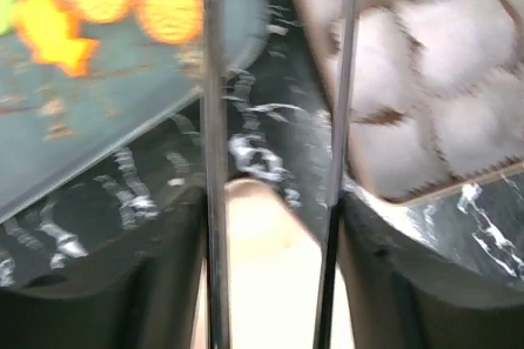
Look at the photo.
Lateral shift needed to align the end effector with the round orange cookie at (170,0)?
About 77 millimeters left.
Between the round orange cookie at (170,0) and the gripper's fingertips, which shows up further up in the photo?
The round orange cookie at (170,0) is further up in the photo.
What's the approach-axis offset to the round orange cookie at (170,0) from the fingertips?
201 millimeters.
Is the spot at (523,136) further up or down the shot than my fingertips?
In the shot, the spot at (523,136) appears further up.
